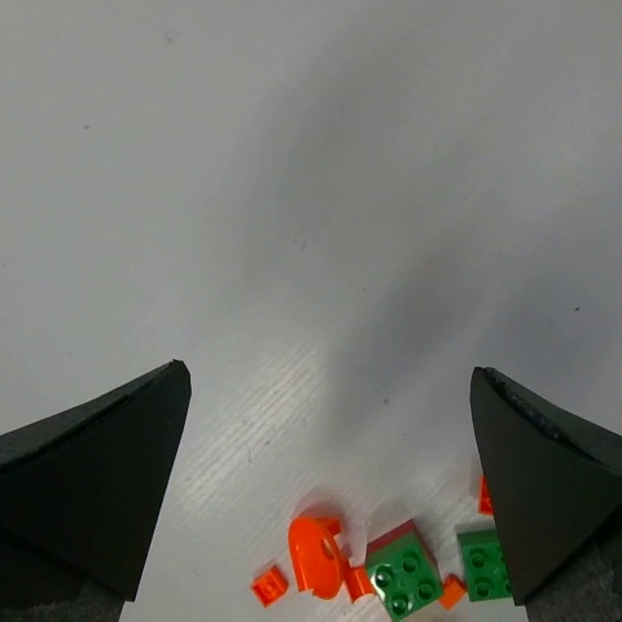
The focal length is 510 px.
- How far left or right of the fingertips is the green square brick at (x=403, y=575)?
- 0.036 m to the right.
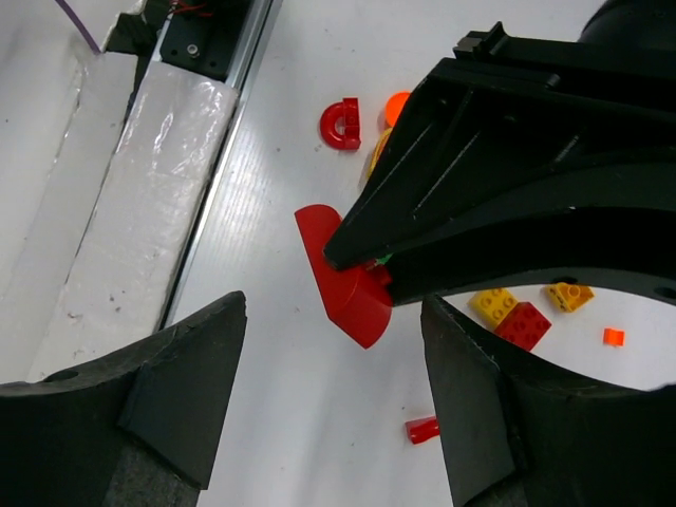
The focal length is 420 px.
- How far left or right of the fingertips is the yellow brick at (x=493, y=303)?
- 0.148 m to the right.
